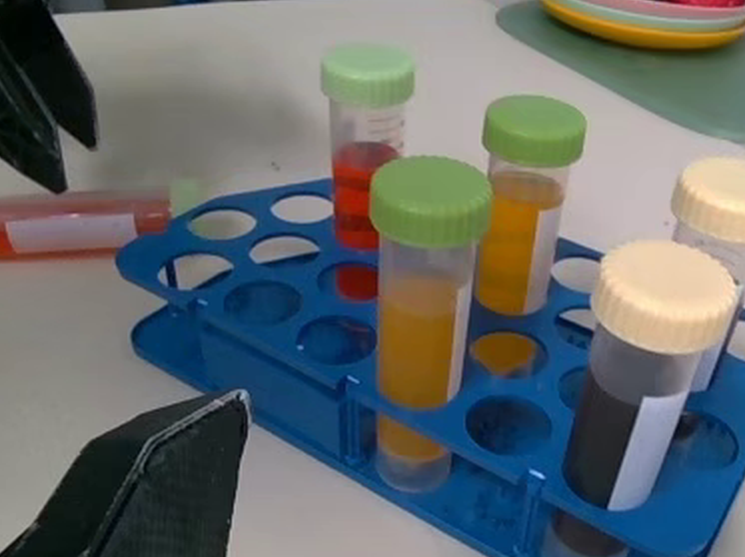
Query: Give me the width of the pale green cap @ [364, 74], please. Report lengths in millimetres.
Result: ~33 mm.
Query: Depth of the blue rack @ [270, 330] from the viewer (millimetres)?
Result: ~281 mm.
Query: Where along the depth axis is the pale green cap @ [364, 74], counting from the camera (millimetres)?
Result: ~285 mm.
